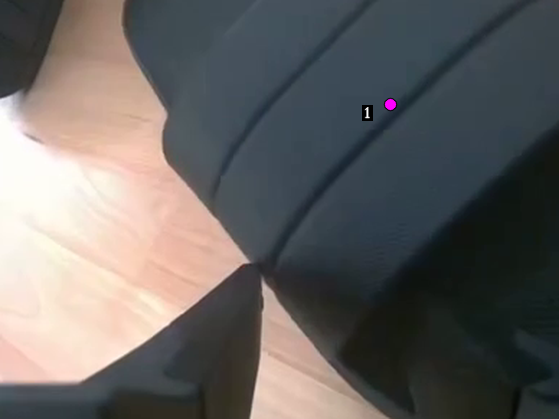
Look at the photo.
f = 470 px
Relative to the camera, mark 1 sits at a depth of 95 mm.
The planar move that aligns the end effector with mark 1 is 10 mm right and 41 mm up.
